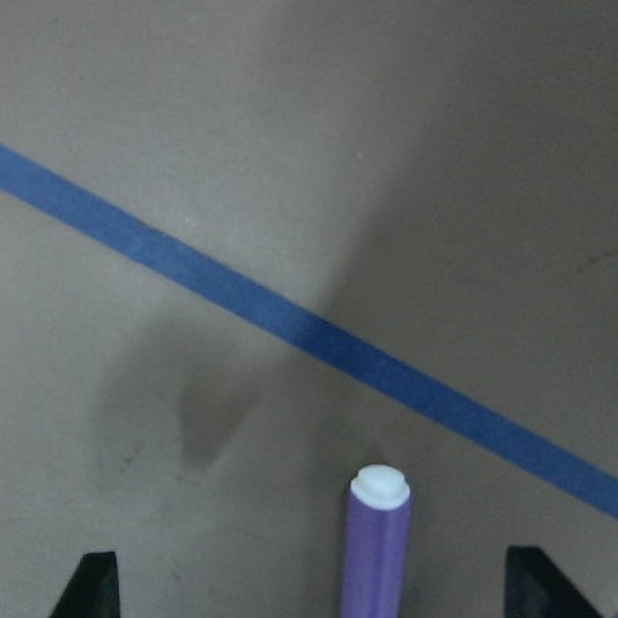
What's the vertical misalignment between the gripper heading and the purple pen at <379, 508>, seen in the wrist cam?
1.3cm up
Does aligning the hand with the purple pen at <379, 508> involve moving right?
yes
